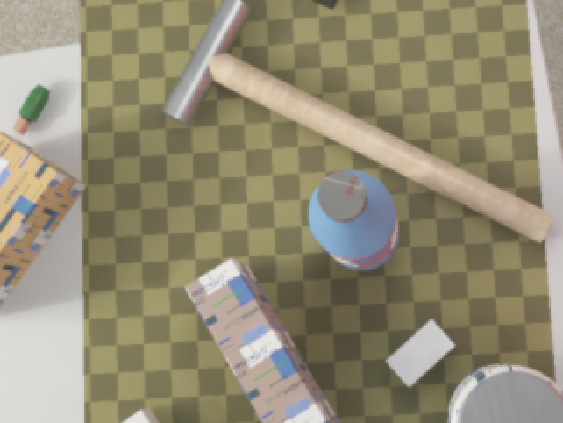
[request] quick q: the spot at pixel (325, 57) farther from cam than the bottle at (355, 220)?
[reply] Yes.
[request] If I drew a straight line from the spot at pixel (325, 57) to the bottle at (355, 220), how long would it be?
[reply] A straight line from the spot at pixel (325, 57) to the bottle at (355, 220) would be 26.5cm long.
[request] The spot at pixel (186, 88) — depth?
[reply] From where the picture was taken, the spot at pixel (186, 88) is about 95.1cm away.
